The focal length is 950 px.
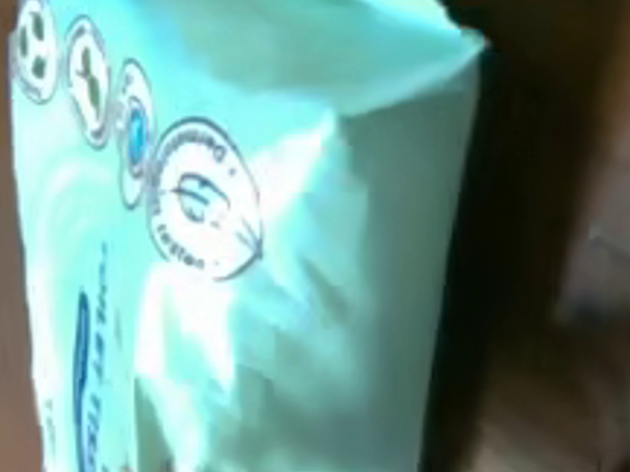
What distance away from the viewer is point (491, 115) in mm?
94

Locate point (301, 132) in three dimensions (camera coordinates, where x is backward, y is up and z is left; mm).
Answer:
(-77, 8, 1)

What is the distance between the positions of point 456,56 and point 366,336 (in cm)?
2.6

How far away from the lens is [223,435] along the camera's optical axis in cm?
9.2

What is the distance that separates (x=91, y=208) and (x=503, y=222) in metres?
0.046

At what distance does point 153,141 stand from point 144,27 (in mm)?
11

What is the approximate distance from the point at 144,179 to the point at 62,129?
0.022 metres

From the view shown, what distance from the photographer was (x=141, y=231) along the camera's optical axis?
98 millimetres

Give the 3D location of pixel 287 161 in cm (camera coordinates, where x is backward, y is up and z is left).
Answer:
(-7.8, 0.6, 0.2)

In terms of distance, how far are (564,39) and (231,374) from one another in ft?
0.143

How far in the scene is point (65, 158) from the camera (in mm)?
113

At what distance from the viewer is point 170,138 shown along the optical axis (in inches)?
3.54

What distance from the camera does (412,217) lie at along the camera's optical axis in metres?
0.082

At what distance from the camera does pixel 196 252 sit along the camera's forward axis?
88mm

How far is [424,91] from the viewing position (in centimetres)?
7.7

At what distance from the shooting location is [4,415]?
224 millimetres

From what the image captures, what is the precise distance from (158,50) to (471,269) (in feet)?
0.128

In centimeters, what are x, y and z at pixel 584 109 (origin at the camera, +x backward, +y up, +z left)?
(-8.6, 1.2, -2.5)
